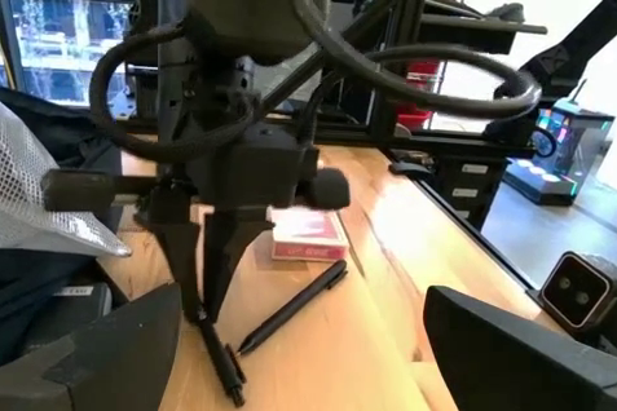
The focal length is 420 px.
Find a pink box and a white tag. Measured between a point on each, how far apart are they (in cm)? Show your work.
Pink box: at (308, 233), depth: about 38.2 cm
White tag: at (70, 291), depth: about 27.2 cm
Difference in the image plane: about 17.1 cm
Depth difference = 38.2 - 27.2 = 11.0 cm
Distance = sqrt(difference in the image plane^2 + depth difference^2) = sqrt(17.1^2 + 11.0^2) = 20.3 cm
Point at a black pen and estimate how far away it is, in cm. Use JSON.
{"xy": [334, 273], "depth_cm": 34.6}
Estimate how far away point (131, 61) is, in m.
0.575
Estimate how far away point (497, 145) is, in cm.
72.3
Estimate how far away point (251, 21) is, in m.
0.169
